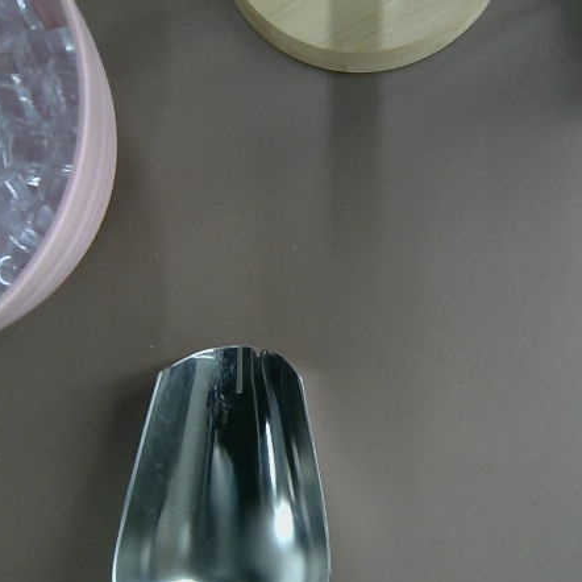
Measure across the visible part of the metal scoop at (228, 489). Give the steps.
Physical size ≈ 8.8 cm
Edges: (128, 489), (320, 489)
Size in pixels = 320 − 128 = 192 px
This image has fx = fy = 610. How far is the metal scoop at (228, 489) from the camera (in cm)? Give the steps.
Depth = focal length × physical size ÷ size in pixels = 610 × 8.8 ÷ 192 = 28.0 cm
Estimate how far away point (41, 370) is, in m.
0.32
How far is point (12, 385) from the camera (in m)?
0.32
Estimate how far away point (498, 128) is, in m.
0.31
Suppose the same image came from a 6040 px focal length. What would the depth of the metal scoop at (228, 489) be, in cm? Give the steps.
Depth = focal length × physical size ÷ size in pixels = 6040 × 8.8 ÷ 192 = 276.8 cm
